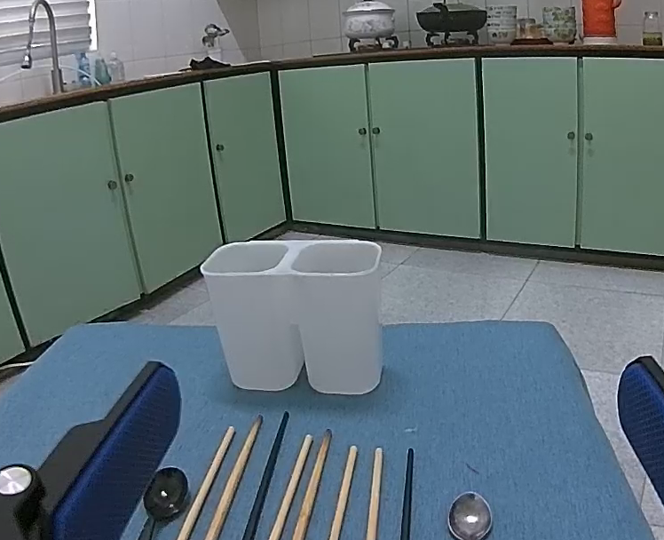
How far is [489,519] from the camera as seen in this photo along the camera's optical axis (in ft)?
1.046

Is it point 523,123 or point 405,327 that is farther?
point 523,123

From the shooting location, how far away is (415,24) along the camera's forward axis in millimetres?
2426

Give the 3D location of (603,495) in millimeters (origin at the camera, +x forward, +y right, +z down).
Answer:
(323, 181, 163)

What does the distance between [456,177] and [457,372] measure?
1.628 metres

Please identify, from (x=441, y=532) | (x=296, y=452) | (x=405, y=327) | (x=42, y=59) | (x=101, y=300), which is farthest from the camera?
(x=42, y=59)

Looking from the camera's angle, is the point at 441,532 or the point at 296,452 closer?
the point at 441,532

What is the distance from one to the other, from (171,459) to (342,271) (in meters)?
0.224

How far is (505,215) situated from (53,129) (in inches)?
63.37

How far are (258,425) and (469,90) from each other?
1702 millimetres

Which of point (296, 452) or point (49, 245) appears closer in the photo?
point (296, 452)

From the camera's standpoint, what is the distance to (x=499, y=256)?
204.1 cm

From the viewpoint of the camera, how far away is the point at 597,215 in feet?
5.777

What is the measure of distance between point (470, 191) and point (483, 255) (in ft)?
0.837

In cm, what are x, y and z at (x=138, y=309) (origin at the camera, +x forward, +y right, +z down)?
(191.6, -71.3, 15.6)

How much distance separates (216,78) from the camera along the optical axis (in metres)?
2.043

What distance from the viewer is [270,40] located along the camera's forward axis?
292.7 cm

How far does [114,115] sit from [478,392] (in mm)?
1601

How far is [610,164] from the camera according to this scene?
1.664 m

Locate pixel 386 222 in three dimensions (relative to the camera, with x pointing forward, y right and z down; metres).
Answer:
(2.288, 0.230, -0.200)

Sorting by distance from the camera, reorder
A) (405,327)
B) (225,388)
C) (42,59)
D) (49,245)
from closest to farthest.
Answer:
(225,388) < (405,327) < (49,245) < (42,59)

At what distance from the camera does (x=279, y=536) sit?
1.091 ft

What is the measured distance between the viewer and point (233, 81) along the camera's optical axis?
2132 millimetres
